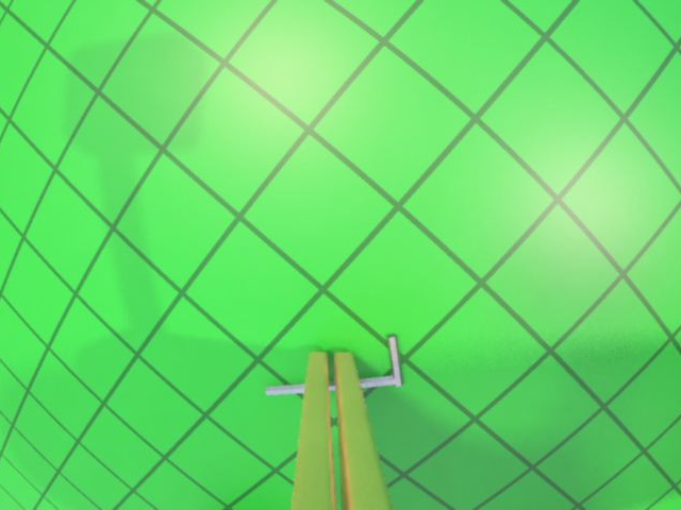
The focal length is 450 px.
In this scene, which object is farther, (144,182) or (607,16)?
(144,182)

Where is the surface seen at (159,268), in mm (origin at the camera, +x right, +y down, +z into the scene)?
(-78, 6, 184)

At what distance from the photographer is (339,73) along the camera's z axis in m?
0.157

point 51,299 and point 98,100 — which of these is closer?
point 98,100

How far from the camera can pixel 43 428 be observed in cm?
22.1

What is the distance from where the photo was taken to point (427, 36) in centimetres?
15.0

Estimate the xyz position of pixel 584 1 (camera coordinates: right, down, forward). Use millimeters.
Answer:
(96, -97, 138)

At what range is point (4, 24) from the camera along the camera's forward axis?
166mm

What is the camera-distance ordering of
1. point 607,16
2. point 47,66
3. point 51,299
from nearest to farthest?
point 607,16 < point 47,66 < point 51,299

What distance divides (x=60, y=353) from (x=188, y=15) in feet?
0.593

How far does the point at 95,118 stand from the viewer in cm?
17.2

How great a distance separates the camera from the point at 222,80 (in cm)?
16.2

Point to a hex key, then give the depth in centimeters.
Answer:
(365,381), 17.9 centimeters

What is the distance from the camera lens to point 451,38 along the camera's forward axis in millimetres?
149

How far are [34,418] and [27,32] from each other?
0.731 ft

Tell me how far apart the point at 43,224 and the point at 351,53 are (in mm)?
165

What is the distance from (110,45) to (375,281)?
0.152 m

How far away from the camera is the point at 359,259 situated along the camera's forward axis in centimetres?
17.2
